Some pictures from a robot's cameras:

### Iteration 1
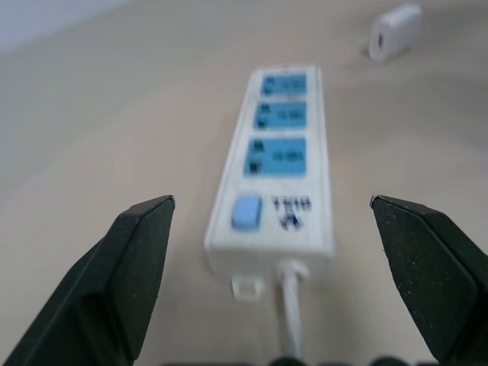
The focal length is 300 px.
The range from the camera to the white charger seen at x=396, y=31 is twenty-seven centimetres.
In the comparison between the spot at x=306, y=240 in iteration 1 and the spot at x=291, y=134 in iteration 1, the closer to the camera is the spot at x=306, y=240 in iteration 1.

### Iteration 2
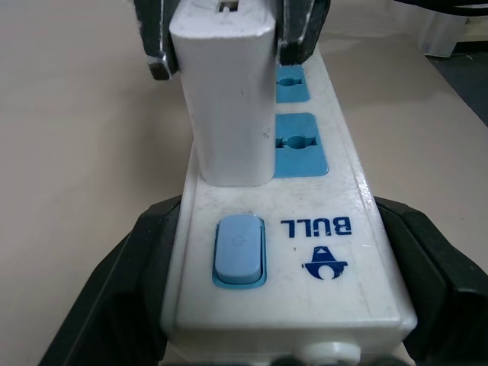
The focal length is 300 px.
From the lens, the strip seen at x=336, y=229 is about eight centimetres away.
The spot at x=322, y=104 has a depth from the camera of twelve centimetres.
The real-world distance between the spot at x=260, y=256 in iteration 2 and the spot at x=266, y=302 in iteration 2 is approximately one centimetre.
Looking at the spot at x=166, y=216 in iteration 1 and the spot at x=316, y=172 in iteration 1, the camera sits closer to the spot at x=166, y=216 in iteration 1.
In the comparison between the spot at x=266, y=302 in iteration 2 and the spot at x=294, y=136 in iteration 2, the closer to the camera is the spot at x=266, y=302 in iteration 2.
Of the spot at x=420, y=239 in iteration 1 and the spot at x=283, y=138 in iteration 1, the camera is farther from the spot at x=283, y=138 in iteration 1.
